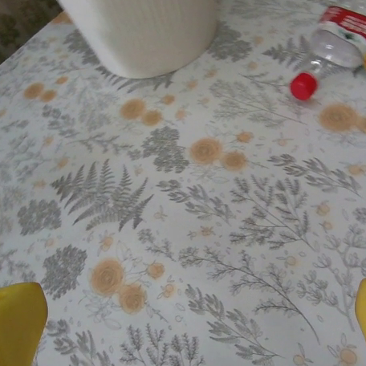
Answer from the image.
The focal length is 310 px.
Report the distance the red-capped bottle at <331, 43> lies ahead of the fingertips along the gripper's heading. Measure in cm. The red-capped bottle at <331, 43> is 37.4 cm ahead.
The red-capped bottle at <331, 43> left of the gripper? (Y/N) N
